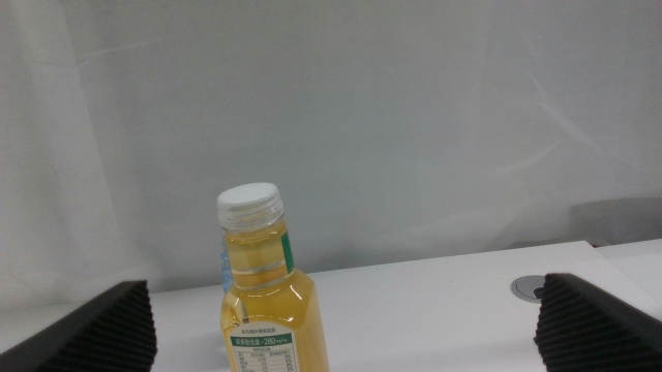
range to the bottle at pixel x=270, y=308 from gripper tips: 17.9 cm.
